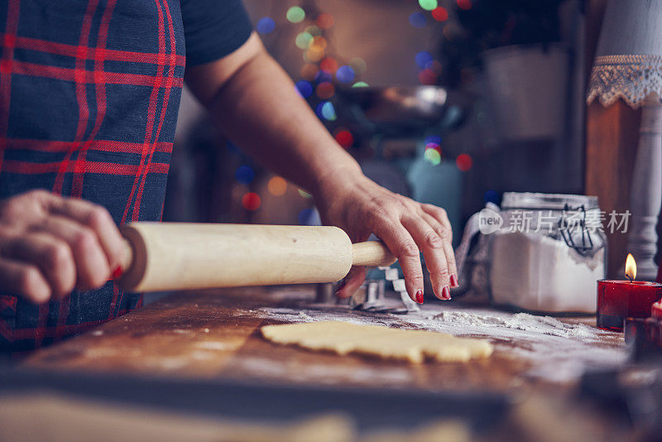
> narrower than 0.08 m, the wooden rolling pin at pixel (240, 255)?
yes
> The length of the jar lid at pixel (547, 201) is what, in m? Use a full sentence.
Tip to tip, the jar lid at pixel (547, 201) measures about 0.131 m.
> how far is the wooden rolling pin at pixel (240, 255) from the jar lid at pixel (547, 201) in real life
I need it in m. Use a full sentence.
The Euclidean distance from the jar lid at pixel (547, 201) to the wooden rolling pin at pixel (240, 255) measures 0.472 m.
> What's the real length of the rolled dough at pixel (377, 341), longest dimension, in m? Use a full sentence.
The maximum extent of the rolled dough at pixel (377, 341) is roughly 0.235 m.
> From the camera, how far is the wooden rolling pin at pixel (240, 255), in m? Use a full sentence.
The z-distance from the camera to the wooden rolling pin at pixel (240, 255) is 0.880 m.
